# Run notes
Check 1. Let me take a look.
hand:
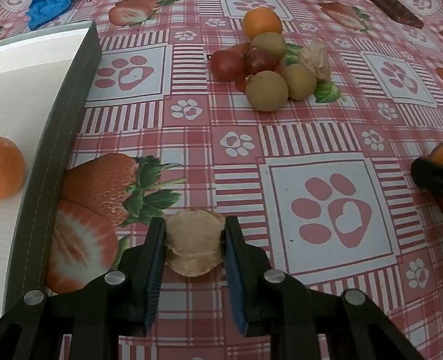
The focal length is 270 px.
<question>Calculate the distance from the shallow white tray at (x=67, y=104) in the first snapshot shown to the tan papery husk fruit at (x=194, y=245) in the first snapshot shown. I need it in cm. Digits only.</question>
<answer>10.8</answer>
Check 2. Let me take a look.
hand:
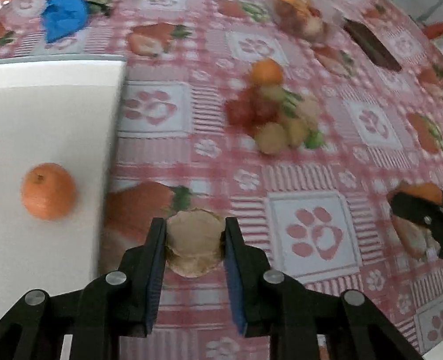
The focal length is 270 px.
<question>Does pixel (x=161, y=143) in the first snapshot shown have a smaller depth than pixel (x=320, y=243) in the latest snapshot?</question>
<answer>Yes</answer>
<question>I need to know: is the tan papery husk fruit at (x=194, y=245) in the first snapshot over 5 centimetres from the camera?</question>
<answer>Yes</answer>
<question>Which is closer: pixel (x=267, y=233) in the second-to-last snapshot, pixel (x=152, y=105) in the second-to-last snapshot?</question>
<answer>pixel (x=267, y=233) in the second-to-last snapshot</answer>
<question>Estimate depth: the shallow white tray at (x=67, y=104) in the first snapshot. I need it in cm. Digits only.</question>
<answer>13.4</answer>
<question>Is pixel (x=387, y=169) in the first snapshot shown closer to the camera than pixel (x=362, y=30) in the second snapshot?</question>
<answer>Yes</answer>
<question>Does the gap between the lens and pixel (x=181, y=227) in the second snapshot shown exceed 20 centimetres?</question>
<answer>No</answer>
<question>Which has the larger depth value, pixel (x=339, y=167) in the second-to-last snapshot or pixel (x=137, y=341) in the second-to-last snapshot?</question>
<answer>pixel (x=339, y=167) in the second-to-last snapshot</answer>
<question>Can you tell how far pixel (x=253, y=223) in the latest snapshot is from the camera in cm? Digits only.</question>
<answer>19.0</answer>
